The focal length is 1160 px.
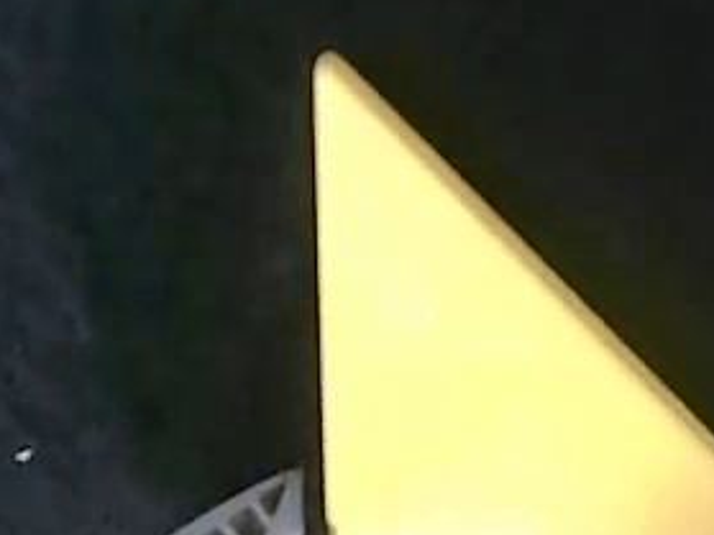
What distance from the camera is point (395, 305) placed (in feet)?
0.34

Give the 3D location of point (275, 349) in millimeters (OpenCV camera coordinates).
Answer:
(-8, 8, 109)

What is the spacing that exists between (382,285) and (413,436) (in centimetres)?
1.4

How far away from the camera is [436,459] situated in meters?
0.11

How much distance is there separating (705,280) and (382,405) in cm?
3.1

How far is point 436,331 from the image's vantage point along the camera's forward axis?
0.10m

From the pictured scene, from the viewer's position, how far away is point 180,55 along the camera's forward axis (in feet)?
0.33

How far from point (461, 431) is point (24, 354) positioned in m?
0.04

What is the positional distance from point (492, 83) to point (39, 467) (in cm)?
5.8

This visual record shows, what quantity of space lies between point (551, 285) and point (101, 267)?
0.135ft

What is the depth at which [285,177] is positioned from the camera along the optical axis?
0.340 ft

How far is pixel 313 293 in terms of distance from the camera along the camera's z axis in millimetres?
107

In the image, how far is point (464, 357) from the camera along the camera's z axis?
0.10 meters

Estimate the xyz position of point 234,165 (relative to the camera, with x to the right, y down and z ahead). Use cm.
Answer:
(-1.1, -0.9, 10.4)

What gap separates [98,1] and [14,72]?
1.0 centimetres

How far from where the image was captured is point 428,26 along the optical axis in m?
0.10

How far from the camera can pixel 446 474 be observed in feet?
0.35

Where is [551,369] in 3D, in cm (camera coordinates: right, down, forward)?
(1.7, 0.9, 10.4)
